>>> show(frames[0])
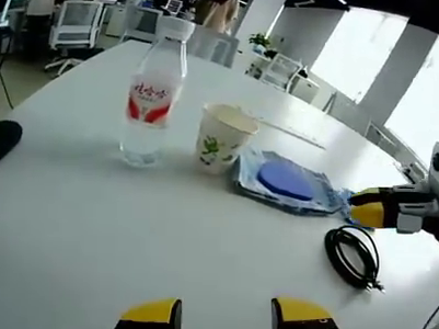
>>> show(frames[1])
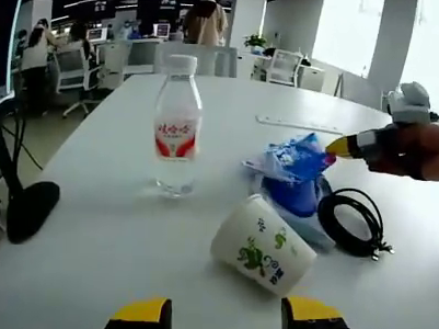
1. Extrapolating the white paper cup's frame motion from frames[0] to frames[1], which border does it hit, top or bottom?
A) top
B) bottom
B
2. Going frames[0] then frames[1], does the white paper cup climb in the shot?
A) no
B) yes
A
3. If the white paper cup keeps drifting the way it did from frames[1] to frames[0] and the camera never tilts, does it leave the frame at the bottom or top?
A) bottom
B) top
B
